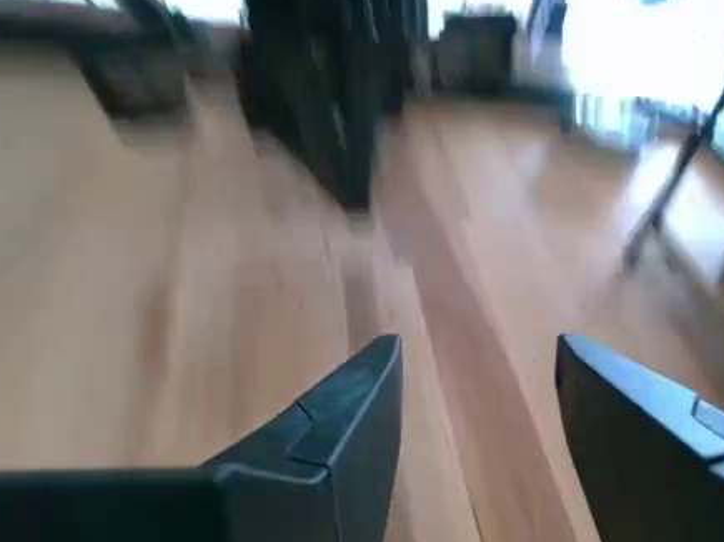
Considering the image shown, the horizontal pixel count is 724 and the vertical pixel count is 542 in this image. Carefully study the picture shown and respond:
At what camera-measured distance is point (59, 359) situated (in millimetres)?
258

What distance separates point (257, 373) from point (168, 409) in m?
0.04

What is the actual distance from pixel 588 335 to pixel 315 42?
0.740ft

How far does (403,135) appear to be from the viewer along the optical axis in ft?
1.48

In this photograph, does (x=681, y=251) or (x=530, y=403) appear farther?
(x=681, y=251)

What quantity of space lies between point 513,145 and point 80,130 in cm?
33.2

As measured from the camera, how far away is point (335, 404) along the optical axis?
75 mm

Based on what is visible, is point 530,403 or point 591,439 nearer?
point 591,439

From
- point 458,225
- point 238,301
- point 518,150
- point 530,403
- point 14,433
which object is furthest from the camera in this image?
point 518,150

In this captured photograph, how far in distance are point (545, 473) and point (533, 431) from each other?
0.071 ft

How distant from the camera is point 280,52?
0.20m

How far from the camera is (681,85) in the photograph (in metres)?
0.58

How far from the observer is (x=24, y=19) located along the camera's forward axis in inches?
17.50

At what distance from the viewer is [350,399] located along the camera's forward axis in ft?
0.25

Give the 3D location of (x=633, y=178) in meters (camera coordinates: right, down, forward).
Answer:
(0.245, -0.084, 0.460)

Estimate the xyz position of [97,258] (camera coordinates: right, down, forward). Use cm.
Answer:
(-13.7, -0.7, 30.5)

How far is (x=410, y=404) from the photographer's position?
10.33 inches

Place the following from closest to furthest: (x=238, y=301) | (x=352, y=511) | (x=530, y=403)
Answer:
(x=352, y=511), (x=530, y=403), (x=238, y=301)

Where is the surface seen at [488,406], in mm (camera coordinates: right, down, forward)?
(64, 68, 267)

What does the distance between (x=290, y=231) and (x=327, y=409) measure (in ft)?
0.90

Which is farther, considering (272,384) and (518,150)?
(518,150)

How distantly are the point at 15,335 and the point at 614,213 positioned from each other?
395mm

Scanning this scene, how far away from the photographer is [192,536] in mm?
38
